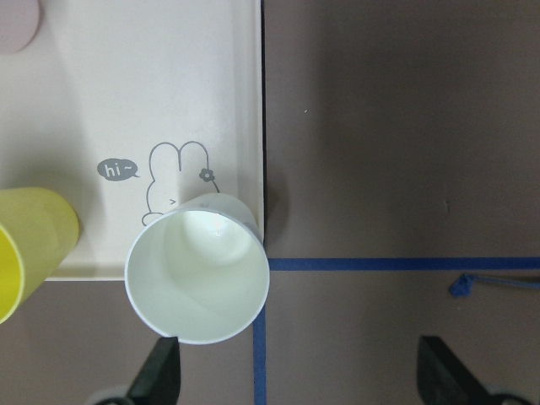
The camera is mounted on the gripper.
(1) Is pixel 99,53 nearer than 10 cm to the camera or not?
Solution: No.
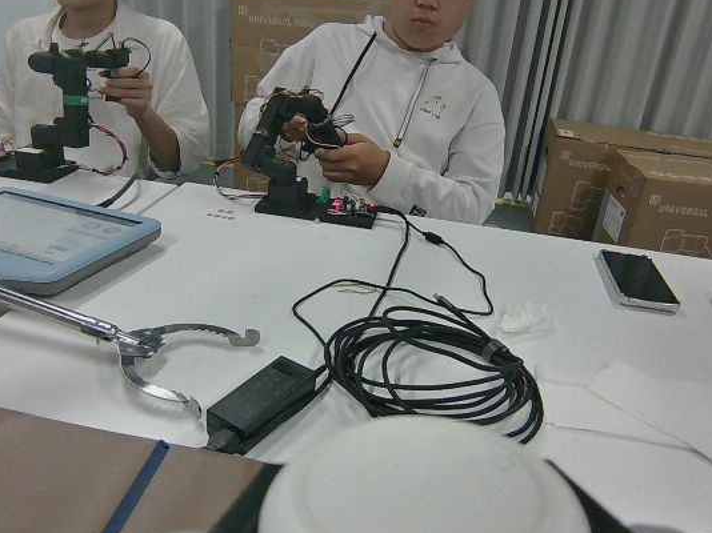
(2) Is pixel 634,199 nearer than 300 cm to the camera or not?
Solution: Yes.
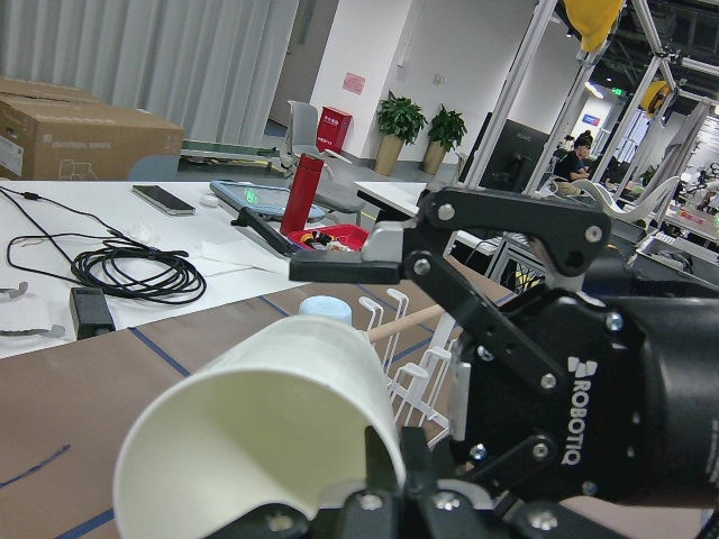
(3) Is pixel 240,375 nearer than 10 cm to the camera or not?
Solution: No.
